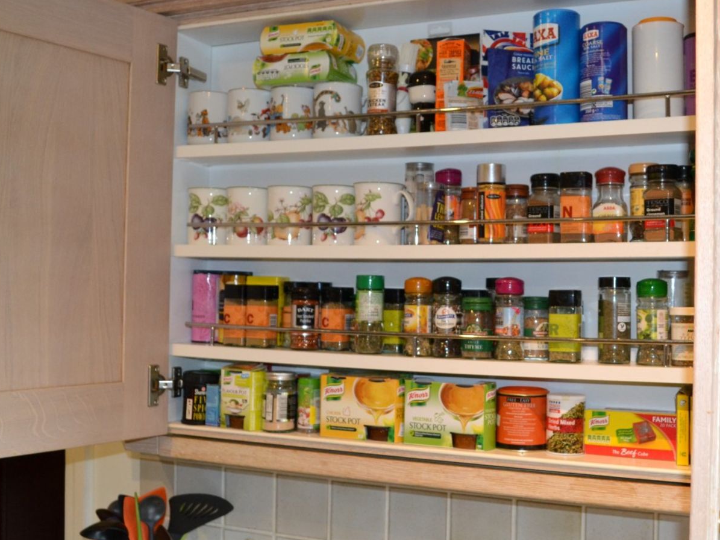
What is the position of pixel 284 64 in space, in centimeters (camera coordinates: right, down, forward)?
(-14, -39, 159)

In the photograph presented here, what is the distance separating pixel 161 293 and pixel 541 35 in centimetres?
82

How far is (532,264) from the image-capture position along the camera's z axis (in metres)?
1.49

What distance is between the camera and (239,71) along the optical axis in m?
1.75

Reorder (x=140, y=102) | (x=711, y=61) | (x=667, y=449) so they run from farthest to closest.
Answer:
(x=140, y=102), (x=667, y=449), (x=711, y=61)

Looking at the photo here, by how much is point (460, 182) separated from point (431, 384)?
1.19 feet

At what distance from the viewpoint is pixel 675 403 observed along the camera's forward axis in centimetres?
138

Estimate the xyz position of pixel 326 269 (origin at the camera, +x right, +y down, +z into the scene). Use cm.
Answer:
(-7, 0, 170)

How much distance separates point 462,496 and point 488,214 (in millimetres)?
574

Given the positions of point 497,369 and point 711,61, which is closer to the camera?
point 711,61

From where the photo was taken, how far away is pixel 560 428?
1.34m

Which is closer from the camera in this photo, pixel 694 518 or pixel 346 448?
pixel 694 518

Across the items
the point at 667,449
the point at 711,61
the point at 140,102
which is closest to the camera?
the point at 711,61

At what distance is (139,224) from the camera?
153 centimetres

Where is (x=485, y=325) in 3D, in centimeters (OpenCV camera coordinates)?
(21, 9, 141)

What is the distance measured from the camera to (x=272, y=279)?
5.18ft

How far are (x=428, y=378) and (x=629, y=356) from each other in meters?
0.41

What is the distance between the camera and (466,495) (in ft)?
5.25

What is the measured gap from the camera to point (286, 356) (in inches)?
59.4

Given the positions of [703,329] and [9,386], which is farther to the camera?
[9,386]

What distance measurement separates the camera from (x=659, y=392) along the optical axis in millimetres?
1393

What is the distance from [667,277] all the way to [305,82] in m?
0.75

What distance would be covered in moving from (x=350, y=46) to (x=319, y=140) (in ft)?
0.68
